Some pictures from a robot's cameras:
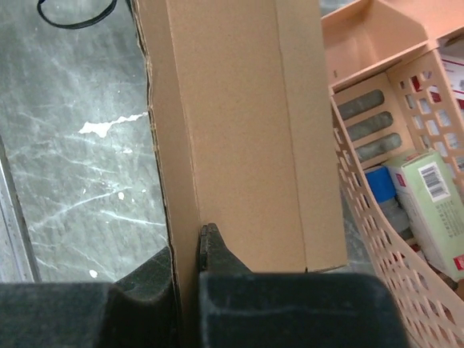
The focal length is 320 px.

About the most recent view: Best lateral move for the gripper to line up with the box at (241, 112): right.
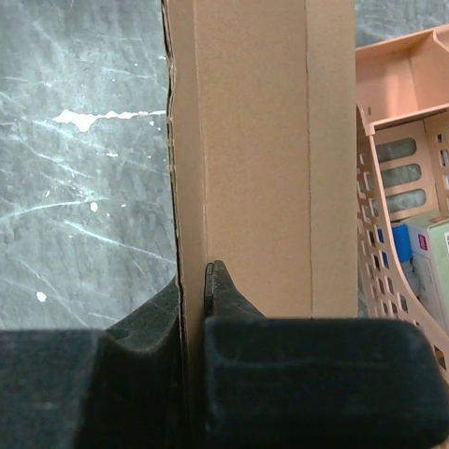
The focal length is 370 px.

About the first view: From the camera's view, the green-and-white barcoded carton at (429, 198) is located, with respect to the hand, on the right.
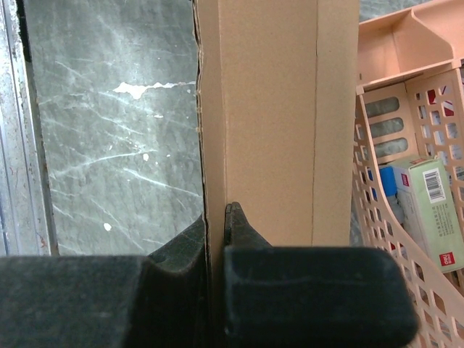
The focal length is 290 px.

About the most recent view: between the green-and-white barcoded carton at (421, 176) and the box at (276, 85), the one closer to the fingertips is the box.
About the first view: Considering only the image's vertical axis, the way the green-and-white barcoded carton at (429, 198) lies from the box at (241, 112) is down.
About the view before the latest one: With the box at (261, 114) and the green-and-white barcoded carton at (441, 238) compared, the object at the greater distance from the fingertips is the green-and-white barcoded carton.
